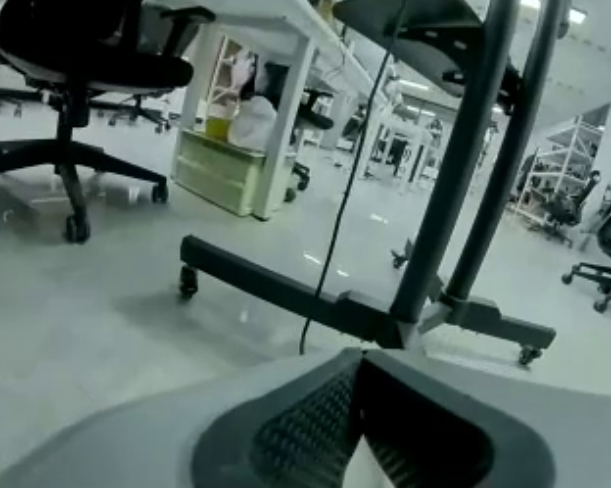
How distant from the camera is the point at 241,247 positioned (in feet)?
2.797

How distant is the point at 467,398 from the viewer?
69mm

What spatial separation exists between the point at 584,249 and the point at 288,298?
4.502 metres

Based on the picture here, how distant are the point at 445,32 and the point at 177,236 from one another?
782 millimetres

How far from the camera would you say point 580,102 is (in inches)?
114.21

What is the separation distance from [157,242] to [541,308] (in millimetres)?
1340

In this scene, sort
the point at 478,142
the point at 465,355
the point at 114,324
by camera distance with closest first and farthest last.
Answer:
1. the point at 478,142
2. the point at 114,324
3. the point at 465,355

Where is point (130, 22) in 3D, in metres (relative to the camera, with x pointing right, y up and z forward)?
(-0.676, 0.775, 0.856)

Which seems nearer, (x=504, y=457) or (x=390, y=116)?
(x=504, y=457)

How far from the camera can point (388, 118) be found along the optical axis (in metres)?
2.875

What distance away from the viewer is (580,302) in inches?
42.84

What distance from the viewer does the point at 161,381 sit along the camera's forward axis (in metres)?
0.391

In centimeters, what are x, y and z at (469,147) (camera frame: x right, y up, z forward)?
(22.6, 13.3, 35.6)

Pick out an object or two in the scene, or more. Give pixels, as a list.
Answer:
- office chair (69, 48)

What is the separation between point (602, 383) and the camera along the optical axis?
1.705 feet

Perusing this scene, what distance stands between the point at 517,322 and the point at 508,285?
0.703 meters

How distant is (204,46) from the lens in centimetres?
105.8

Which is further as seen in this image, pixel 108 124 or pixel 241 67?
pixel 108 124
